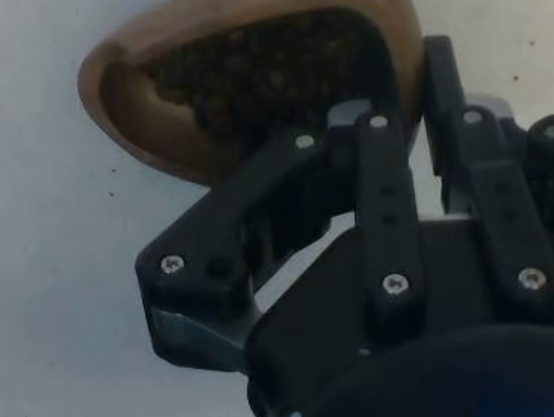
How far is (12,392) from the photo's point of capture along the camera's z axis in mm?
478

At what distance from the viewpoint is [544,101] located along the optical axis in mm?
344

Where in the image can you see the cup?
(244,59)

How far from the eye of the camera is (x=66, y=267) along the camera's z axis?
41.9 cm

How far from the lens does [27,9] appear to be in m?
0.340

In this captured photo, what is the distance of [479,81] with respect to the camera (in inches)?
13.44

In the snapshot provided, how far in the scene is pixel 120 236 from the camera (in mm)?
405

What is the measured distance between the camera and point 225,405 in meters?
0.471

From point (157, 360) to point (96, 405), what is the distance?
5.1cm

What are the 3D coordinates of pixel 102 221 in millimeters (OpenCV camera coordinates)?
(-76, 6, 400)

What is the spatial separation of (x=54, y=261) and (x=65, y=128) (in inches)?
2.95

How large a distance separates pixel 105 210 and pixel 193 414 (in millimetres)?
137

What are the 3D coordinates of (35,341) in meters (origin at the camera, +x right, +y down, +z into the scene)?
(-0.119, 0.065, 0.452)

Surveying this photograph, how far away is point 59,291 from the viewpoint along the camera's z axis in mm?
429

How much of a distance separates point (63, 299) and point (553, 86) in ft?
0.790
